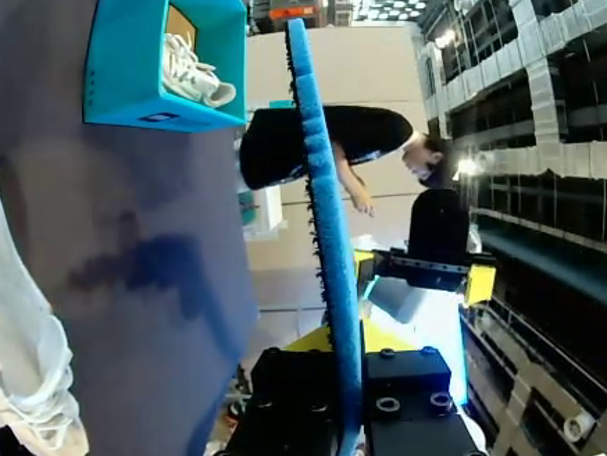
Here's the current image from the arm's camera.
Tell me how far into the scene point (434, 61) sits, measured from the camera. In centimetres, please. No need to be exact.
Somewhere near 635 centimetres.
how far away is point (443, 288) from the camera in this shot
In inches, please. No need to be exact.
I'd say 11 inches.
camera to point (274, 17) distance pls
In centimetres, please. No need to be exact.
I'd estimate 329 centimetres.
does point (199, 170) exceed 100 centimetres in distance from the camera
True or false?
false
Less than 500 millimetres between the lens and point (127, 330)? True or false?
true
